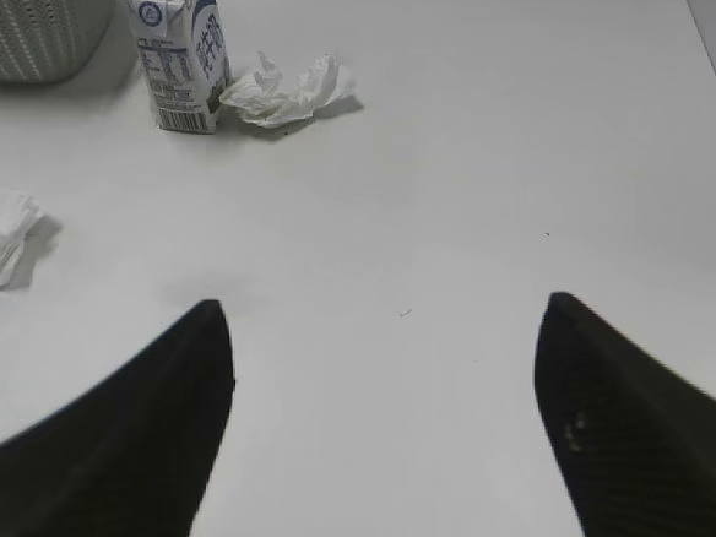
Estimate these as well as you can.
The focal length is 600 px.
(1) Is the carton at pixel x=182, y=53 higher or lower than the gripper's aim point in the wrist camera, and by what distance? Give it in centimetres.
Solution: up: 1.2
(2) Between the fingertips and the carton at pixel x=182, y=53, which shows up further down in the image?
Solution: The fingertips.
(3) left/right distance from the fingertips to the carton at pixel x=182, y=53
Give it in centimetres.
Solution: left: 12.4
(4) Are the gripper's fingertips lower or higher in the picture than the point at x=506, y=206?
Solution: Lower.
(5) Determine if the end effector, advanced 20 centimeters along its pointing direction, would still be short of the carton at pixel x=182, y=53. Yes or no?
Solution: Yes.
